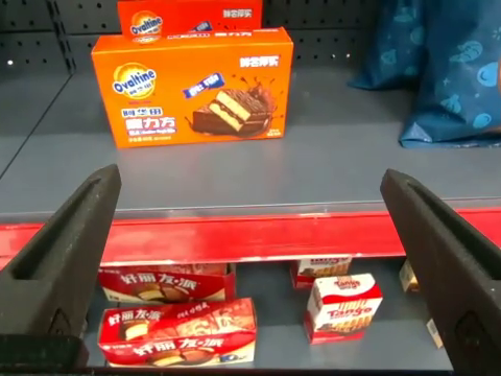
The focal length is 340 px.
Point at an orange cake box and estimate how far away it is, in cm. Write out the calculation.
Location: (194, 87)
Endpoints: (101, 92), (288, 84)
Size in the image = sqrt((288 - 101)^2 + (92 - 84)^2) = 187 px
Physical size: about 18.1 cm
Distance from the camera = focal length * physical size / size in the image = 340 * 18.1 / 187 = 32.9 cm
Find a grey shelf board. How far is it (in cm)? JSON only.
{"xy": [396, 345], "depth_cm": 61.8}
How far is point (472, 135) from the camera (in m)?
0.34
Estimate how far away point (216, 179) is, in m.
0.32
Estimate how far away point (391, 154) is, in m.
0.35
